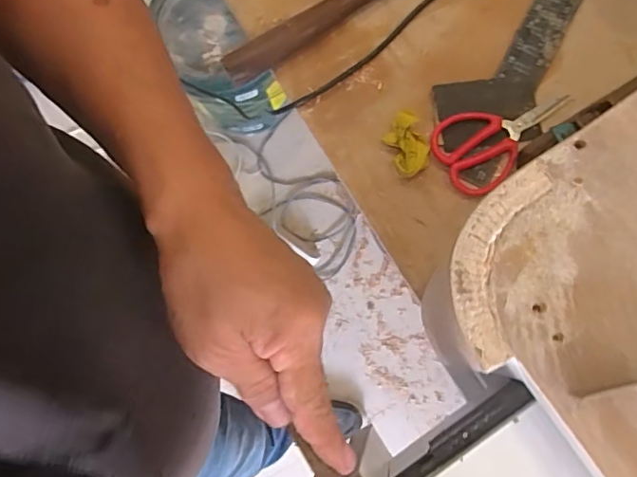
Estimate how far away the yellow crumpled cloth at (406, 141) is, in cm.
58.2
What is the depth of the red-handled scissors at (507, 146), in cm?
58.5
